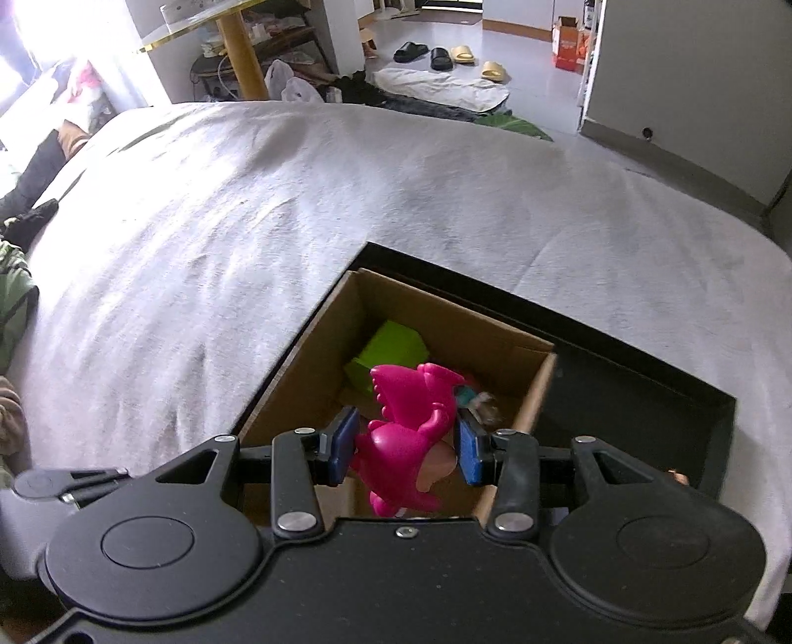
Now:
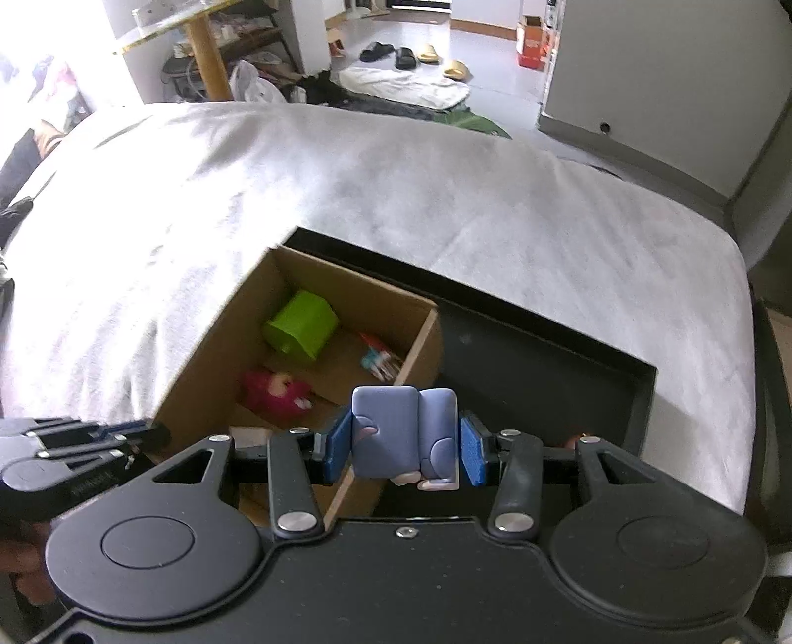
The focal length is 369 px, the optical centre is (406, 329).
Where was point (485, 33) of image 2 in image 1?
[518, 34]
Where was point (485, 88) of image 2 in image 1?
[523, 90]
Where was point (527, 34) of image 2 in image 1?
[563, 35]
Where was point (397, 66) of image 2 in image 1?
[433, 66]
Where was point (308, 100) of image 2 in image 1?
[344, 101]
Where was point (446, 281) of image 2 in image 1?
[539, 309]
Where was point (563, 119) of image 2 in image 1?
[605, 123]
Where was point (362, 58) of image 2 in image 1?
[396, 59]
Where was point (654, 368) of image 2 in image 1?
[733, 400]
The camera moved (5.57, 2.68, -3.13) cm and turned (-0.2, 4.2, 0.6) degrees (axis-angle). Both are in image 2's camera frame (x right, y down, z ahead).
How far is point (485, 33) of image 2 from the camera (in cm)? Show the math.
Match in image 1: (518, 34)
Lens distortion: too large to triangulate
Depth by eye ≈ 183.9 cm
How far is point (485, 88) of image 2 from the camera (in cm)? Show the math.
Match in image 1: (523, 90)
Lens distortion: too large to triangulate
Depth by eye ≈ 144.4 cm
